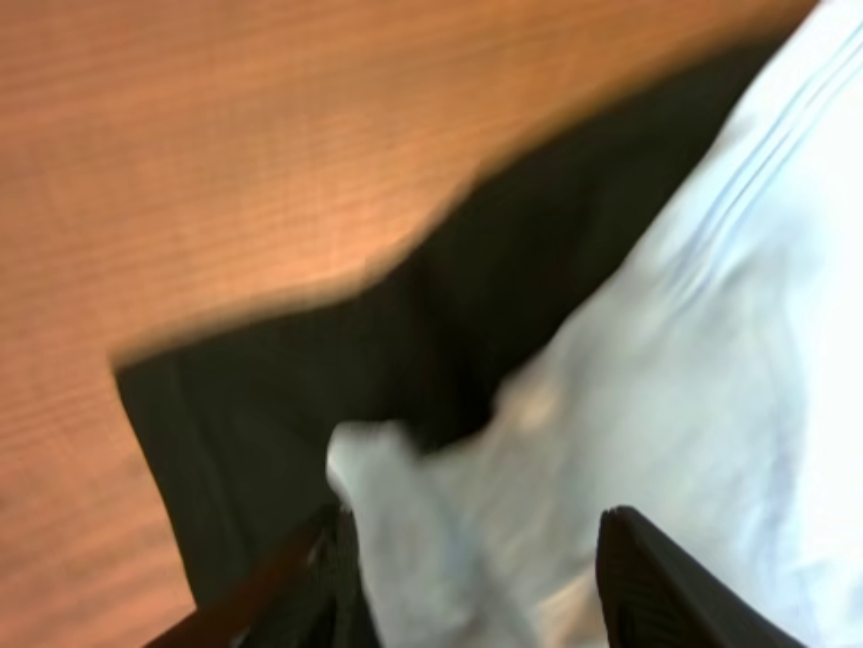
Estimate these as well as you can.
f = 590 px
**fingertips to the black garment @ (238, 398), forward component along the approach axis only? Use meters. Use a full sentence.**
Measured along the approach axis, the fingertips are short of the black garment @ (238, 398) by 0.06 m.

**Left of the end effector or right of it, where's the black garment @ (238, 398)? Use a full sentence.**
The lateral correction needed for the black garment @ (238, 398) is to the left.

